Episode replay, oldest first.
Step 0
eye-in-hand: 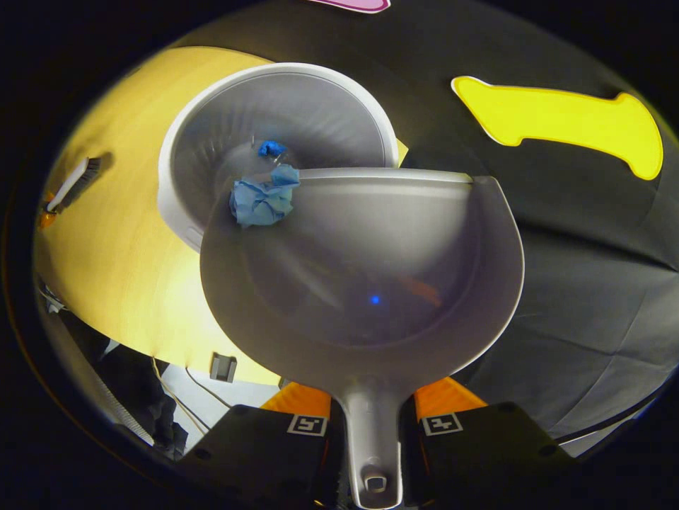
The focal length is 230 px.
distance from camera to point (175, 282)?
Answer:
Approx. 29.6 centimeters
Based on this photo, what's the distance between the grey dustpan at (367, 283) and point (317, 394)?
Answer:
Approx. 8.8 centimeters
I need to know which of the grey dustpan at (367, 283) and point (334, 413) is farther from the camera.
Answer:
The grey dustpan at (367, 283)
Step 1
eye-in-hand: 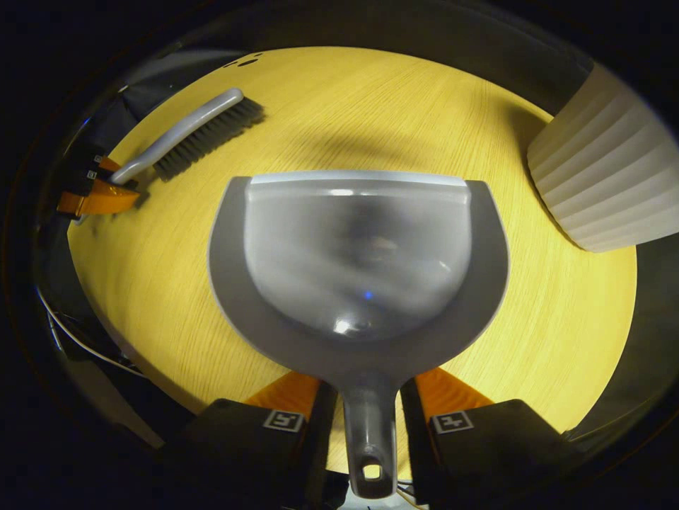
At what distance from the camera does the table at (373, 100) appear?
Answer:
Approx. 20.1 centimeters
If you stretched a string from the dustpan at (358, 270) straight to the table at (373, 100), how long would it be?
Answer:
Approx. 22.1 centimeters
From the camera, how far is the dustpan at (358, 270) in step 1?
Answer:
Approx. 14.9 centimeters
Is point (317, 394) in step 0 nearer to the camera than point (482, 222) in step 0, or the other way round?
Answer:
Point (317, 394) in step 0
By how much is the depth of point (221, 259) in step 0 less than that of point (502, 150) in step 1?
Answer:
4.8 centimeters
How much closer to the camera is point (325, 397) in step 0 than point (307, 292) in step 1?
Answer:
6.4 centimeters
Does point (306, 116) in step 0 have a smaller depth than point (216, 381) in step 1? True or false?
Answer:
False
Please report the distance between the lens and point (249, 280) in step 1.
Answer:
Approx. 14.7 centimeters
